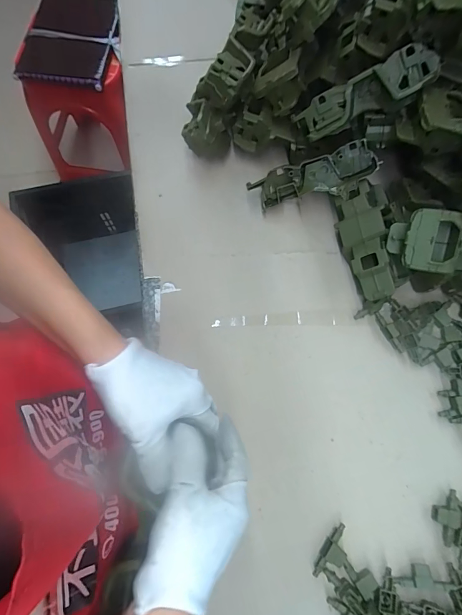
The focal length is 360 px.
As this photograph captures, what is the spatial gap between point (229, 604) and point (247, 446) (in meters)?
0.180

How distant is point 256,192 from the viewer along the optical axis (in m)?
0.581

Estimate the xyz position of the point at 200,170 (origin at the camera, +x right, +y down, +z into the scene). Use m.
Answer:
(-0.054, -0.239, 0.622)

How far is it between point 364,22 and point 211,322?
0.455 meters

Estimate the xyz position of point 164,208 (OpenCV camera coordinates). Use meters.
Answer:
(-0.112, -0.167, 0.598)

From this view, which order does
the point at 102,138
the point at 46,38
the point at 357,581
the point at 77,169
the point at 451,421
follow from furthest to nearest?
the point at 102,138, the point at 77,169, the point at 46,38, the point at 451,421, the point at 357,581

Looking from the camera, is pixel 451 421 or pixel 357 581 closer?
pixel 357 581

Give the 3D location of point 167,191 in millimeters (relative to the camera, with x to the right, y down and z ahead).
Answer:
(-108, -199, 610)

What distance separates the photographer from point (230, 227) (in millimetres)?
584

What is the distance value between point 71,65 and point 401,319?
44.68 inches

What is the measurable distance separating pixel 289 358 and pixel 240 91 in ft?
1.294

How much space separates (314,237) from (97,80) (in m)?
0.786

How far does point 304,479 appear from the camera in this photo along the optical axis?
0.482m

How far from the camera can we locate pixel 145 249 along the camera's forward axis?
0.572m

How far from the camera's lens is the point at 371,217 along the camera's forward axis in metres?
0.522

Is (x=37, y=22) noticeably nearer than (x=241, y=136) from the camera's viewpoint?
No

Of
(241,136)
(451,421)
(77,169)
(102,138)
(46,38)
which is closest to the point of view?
(451,421)

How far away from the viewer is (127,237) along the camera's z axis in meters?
1.329

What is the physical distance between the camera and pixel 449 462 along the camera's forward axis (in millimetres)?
491

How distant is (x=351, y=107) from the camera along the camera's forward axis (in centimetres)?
48.6

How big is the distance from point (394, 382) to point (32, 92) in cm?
117.7

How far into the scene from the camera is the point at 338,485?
483 mm

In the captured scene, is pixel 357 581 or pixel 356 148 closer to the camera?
pixel 357 581
